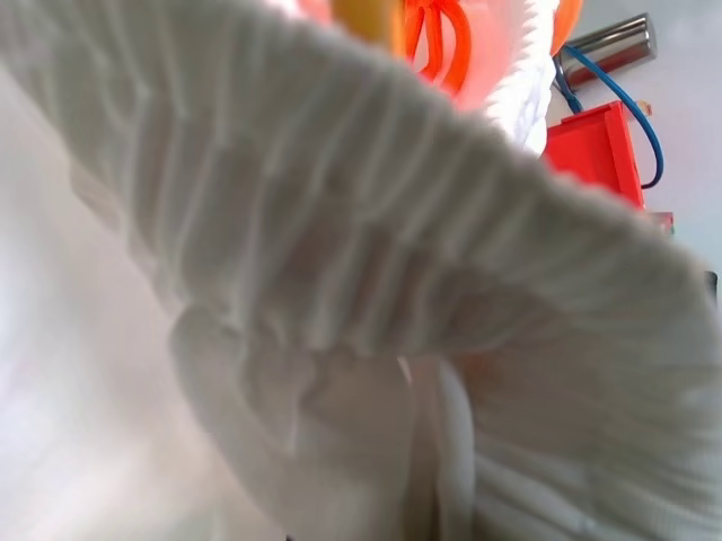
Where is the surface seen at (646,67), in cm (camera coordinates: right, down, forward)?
(30.9, -21.9, 47.3)

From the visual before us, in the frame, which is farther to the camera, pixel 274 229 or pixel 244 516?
pixel 244 516

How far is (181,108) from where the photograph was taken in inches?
3.33

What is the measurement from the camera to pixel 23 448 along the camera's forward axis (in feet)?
0.341

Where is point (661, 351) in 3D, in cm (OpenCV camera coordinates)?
(5.5, 1.5, 8.1)

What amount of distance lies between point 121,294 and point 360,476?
88mm

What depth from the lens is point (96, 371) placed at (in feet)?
0.405

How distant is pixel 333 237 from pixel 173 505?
99 millimetres

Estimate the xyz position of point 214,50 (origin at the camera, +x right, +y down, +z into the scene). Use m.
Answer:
(-0.025, -0.038, 0.077)

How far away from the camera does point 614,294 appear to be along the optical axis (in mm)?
81

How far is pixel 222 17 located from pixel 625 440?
10.5cm

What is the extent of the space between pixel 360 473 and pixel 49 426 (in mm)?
81

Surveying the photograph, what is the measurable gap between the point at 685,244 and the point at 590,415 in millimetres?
519

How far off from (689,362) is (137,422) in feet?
0.451

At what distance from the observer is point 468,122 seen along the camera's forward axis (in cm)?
7.5

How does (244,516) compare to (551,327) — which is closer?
(551,327)

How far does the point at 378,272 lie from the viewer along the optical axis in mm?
90

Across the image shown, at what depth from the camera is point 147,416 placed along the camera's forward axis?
13.2cm

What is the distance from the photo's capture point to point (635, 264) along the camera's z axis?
78mm

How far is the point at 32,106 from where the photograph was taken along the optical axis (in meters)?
0.104
